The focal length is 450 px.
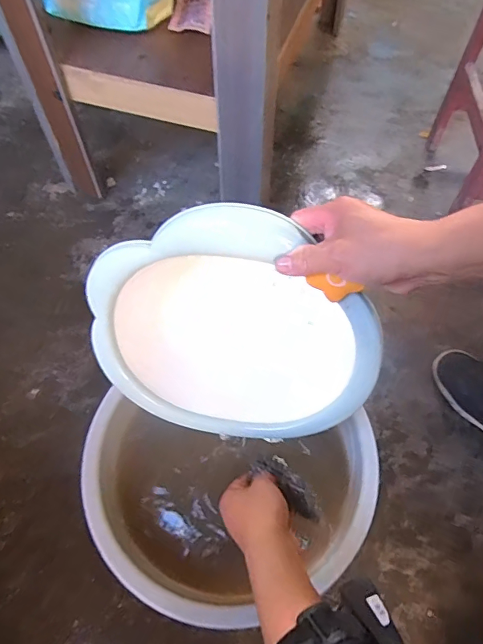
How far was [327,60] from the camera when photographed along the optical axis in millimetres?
1221

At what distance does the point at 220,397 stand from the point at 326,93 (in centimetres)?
93.9

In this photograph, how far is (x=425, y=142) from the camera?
1.055 m

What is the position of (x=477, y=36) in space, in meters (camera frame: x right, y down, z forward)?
(0.451, -0.544, 0.841)

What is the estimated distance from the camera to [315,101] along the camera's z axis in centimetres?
115.8

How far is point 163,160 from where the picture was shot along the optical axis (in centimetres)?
106.0

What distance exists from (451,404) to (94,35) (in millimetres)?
908

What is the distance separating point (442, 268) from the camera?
36.0 centimetres

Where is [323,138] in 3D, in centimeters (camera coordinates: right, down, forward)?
(20.1, -44.6, 109.1)

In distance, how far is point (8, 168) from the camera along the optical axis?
1050 mm

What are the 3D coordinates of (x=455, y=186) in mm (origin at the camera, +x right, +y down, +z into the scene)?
(493, -312, 1019)

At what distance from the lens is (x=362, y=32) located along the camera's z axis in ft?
4.156

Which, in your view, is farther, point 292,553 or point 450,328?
point 450,328

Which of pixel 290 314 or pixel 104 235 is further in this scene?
pixel 104 235

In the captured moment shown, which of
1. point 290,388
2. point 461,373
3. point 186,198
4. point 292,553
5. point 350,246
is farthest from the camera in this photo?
point 186,198

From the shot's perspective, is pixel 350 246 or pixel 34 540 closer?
pixel 350 246

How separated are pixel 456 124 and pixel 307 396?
800 mm

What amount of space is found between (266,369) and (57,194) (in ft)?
2.319

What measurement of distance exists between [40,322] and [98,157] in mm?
423

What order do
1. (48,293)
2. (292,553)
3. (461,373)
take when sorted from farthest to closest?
(48,293), (461,373), (292,553)

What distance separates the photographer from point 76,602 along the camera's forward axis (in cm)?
66.0

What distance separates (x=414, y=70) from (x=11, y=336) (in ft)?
3.898

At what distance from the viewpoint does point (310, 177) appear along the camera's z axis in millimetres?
1037
